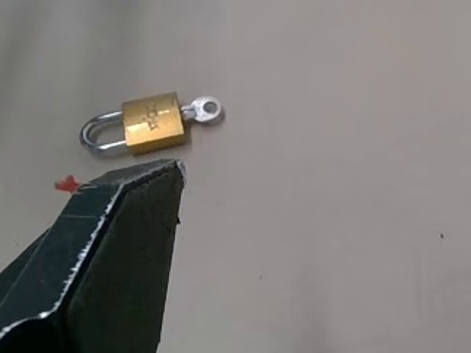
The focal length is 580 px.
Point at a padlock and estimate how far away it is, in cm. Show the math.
Location: (155, 121)
Endpoints: (80, 138), (222, 110)
Size in pixels = √((222 - 80)² + (138 - 110)²) = 145 px
True size ≈ 5.9 cm
Depth = focal length × true size / size in pixels = 580 × 5.9 / 145 = 23.6 cm
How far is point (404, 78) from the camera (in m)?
0.263
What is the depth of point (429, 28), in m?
0.283
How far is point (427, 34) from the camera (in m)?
0.281
